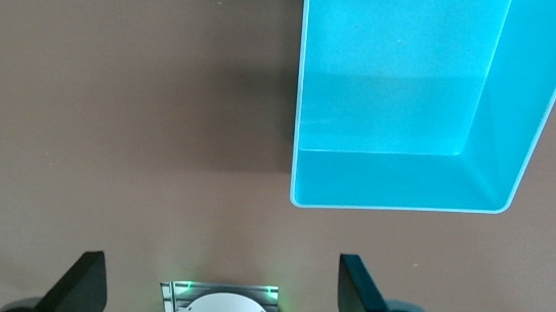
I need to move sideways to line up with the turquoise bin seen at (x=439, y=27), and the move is 22 centimetres to the right.
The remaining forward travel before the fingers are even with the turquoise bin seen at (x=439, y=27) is 29 centimetres.
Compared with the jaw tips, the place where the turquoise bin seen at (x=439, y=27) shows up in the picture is higher.
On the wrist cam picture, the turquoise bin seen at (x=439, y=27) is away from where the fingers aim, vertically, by 13 centimetres up.
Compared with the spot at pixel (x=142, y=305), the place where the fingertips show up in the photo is higher.
